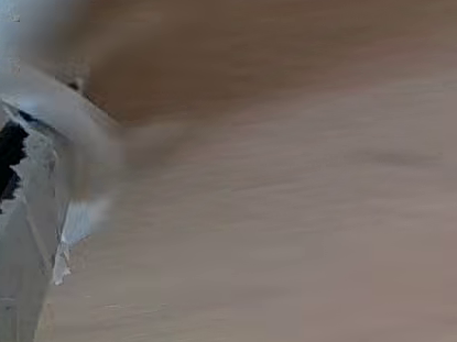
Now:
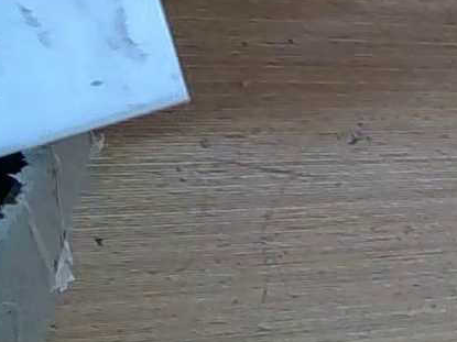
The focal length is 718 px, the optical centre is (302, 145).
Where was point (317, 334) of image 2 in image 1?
[322, 98]
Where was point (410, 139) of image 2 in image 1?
out of view
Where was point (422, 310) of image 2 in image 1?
[450, 51]
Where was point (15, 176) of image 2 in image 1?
on the gripper
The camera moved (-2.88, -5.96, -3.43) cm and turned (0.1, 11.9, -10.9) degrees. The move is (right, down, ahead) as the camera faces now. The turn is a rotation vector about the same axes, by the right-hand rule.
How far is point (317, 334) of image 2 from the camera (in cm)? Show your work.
Match in image 1: (322, 98)
Lens distortion: small
With the camera's turn undone = (322, 98) rotated by (-0.1, -11.9, 10.9) degrees = (181, 89)
Shift in y = 89 − 334 = -245 px
Pixels from centre = 89 − 145 = -56 px
Depth = (focal length × move down − pixels from centre × move ahead) ÷ shift = (718 × (-5.96) − (-56) × (-3.43)) ÷ (-245) = (-4279.28 − 192.08) ÷ (-245) = -4471.36 ÷ (-245) = 18.3 cm
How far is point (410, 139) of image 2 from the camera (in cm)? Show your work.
Match in image 1: out of view, so can't triangulate
Estimated depth ≈ 16.4 cm
